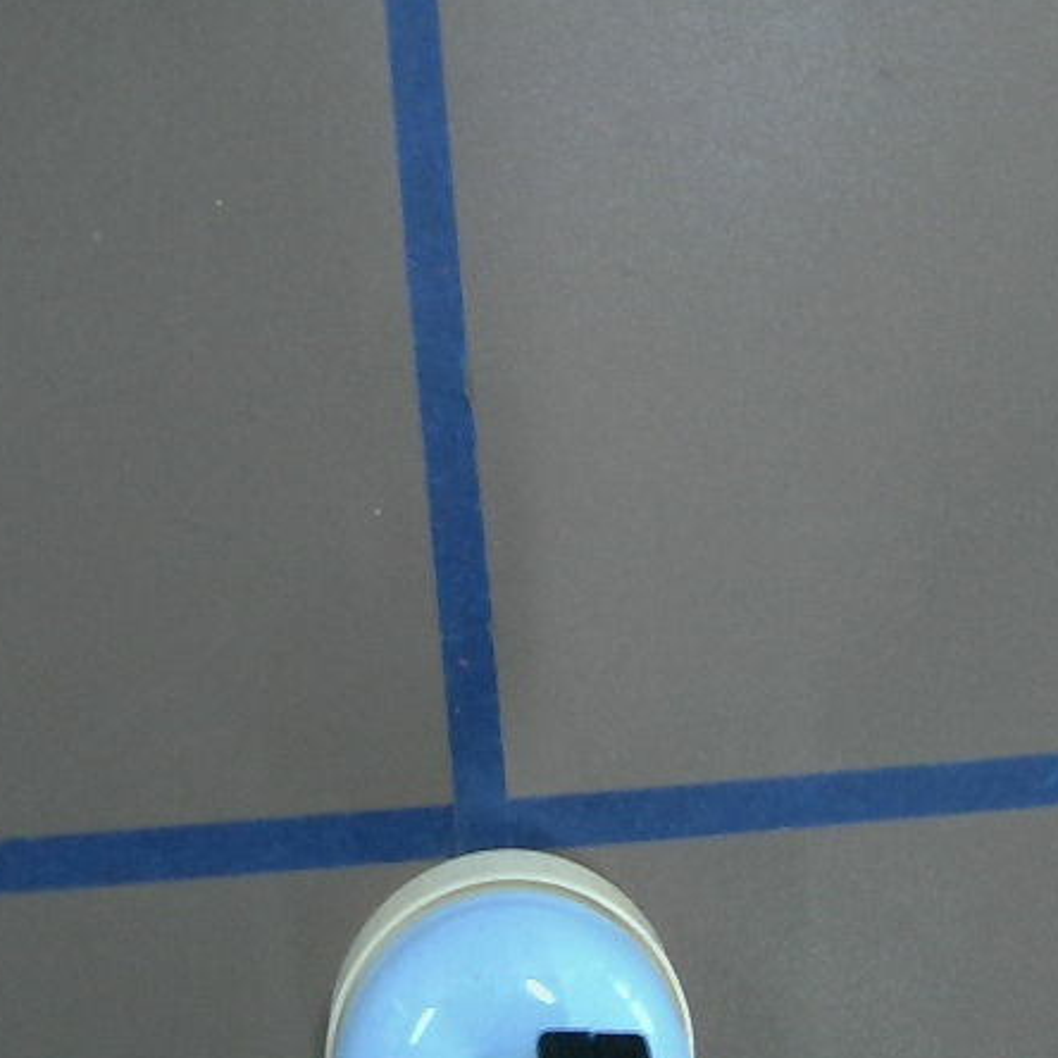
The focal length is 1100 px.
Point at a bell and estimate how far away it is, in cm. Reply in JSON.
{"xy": [487, 971], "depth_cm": 17.8}
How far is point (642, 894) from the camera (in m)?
0.21
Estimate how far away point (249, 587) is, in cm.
20.7
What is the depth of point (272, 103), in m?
0.21
